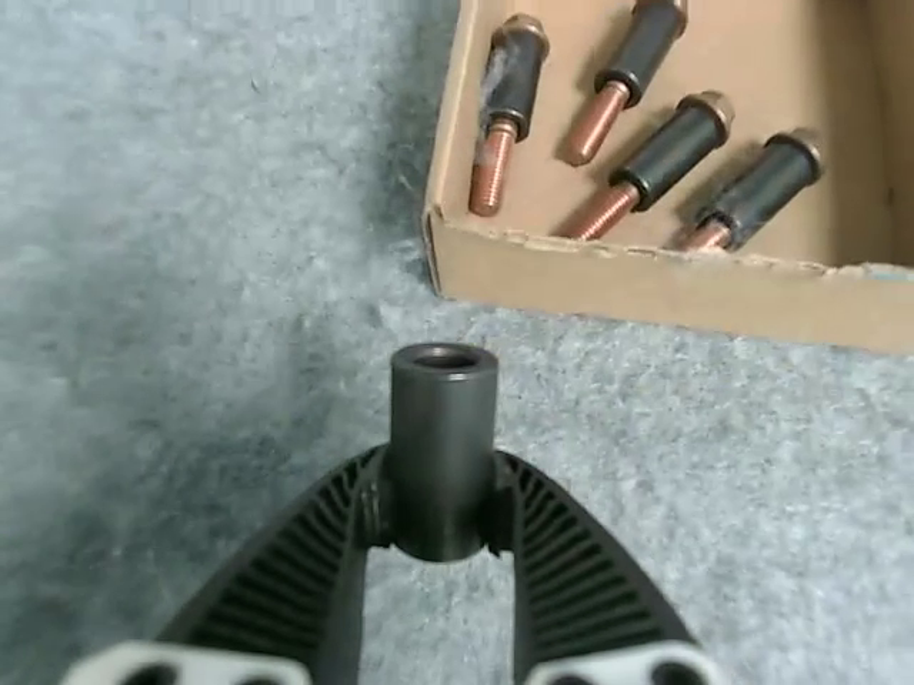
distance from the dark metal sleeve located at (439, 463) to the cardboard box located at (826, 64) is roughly 22.3 centimeters
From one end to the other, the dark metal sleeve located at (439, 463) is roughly 3.8 centimeters.
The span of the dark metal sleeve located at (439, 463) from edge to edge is 1.8 centimeters.
